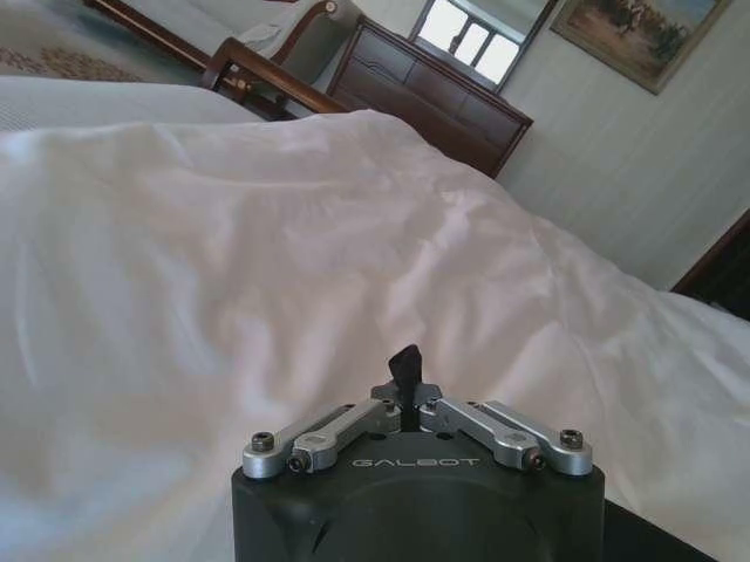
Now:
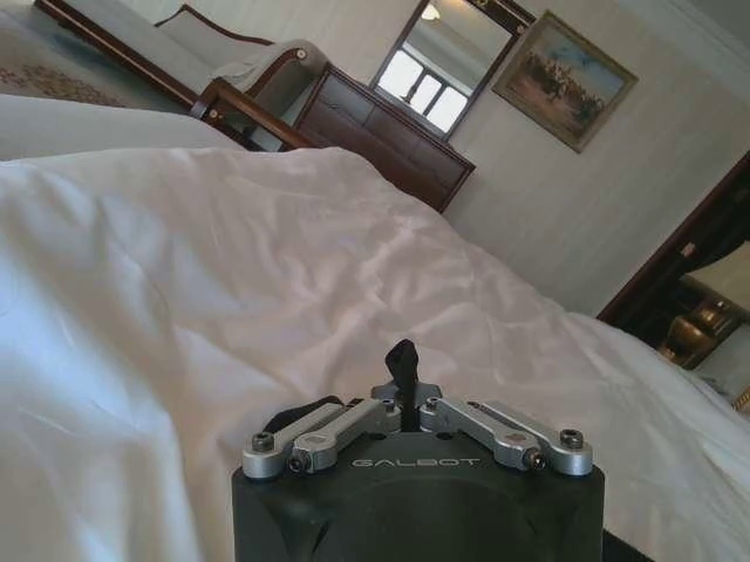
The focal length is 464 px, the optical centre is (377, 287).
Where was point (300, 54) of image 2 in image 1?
[329, 7]
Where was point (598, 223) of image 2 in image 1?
[679, 176]
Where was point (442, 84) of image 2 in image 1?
[489, 32]
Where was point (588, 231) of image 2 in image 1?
[667, 186]
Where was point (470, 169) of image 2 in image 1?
[527, 124]
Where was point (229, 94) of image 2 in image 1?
[244, 57]
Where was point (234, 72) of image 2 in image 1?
[260, 35]
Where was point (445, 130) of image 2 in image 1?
[497, 81]
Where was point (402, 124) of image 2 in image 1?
[447, 79]
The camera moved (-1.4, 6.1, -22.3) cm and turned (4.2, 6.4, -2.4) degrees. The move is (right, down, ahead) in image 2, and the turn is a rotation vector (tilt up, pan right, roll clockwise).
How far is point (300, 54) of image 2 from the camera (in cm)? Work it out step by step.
Same point in image 1: (329, 7)
Lens distortion: small
Corrected for the turn = (329, 7) rotated by (-4.2, -6.4, 2.4) degrees = (290, 45)
Disparity in x = 290 - 300 = -10 px
Pixels from centre = 290 - 377 = -87 px
Depth = (focal length × move right - pixels from centre × move ahead) / disparity = (464 × (-1.4) - (-87) × (-22.3)) / (-10) = (-649.6 - 1940.1) / (-10) = -2589.7 / (-10) = 259.0 cm
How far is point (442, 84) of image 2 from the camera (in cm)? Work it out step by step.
Same point in image 1: (489, 32)
Lens distortion: small
Corrected for the turn = (489, 32) rotated by (-4.2, -6.4, 2.4) degrees = (442, 83)
Disparity in y = 83 - 84 = -1 px, too small to triangulate
Estimated depth ≈ 325.5 cm
